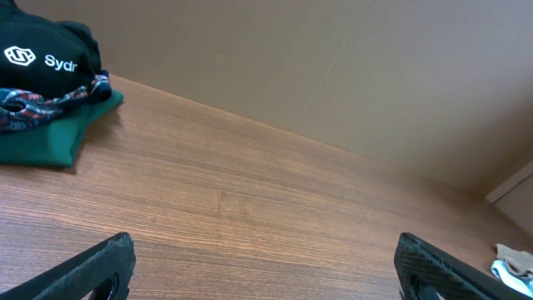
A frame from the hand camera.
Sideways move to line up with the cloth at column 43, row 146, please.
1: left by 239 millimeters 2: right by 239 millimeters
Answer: 1
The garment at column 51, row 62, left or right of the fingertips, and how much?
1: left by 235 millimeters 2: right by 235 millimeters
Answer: 1
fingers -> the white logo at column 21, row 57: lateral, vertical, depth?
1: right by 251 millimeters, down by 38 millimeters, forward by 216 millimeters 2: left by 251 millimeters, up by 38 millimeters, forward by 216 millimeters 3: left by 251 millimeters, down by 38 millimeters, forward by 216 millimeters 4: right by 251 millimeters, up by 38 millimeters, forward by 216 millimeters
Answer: 2
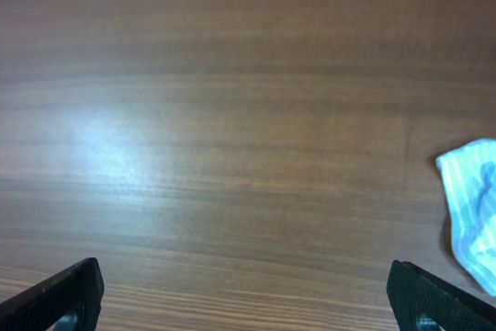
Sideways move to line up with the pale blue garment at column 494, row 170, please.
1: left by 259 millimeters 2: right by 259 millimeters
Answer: 2
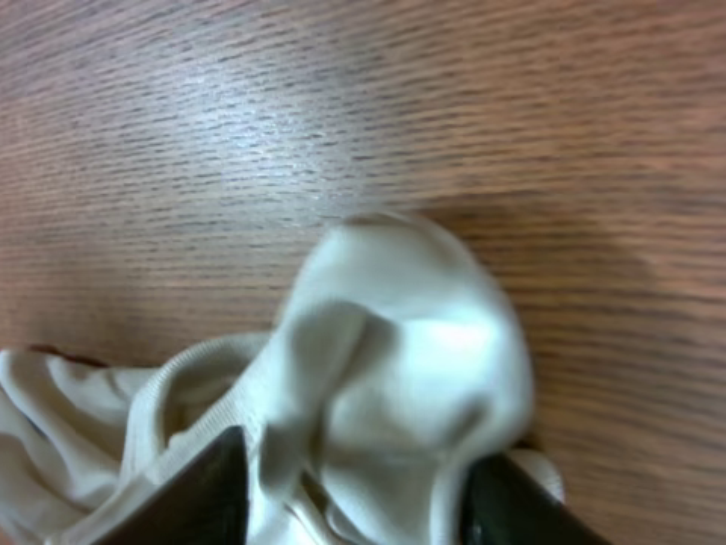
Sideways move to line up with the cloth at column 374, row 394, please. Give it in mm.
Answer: Right by 3 millimeters
